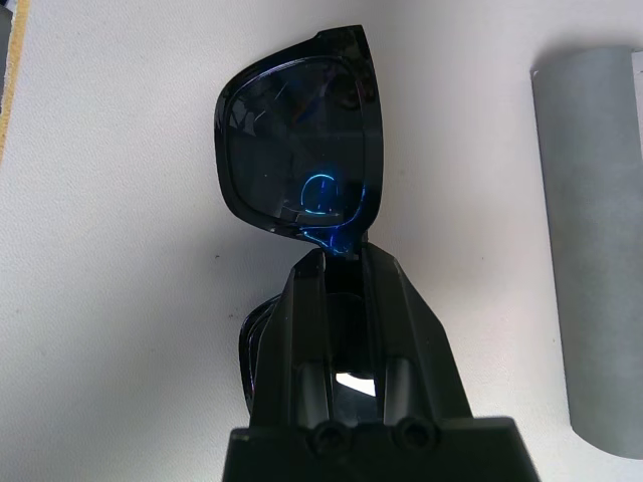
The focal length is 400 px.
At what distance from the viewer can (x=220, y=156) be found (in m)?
0.134

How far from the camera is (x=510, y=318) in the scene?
16.4 centimetres

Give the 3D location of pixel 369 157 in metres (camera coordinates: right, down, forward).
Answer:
(0.016, -0.026, 0.124)

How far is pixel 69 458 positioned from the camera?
0.134 meters

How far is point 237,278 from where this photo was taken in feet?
0.471

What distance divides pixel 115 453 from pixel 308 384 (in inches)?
3.85

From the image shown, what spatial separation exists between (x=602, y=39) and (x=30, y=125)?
227mm

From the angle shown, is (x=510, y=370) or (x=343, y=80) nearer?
(x=343, y=80)

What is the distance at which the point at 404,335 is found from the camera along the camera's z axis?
0.298ft

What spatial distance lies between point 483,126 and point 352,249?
82mm

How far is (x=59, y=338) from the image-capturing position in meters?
0.133

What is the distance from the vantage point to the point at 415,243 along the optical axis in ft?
0.511

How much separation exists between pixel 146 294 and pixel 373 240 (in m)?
0.085

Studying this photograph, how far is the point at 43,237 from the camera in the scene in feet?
0.431

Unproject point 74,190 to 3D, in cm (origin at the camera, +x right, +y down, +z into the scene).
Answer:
(-8.2, -1.7, 13.3)

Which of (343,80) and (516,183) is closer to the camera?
(343,80)

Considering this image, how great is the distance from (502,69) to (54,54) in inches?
6.56

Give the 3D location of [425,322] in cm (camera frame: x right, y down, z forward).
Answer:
(2.6, 2.0, 9.7)

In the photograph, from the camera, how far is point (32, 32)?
13.0cm

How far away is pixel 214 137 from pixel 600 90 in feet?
0.479
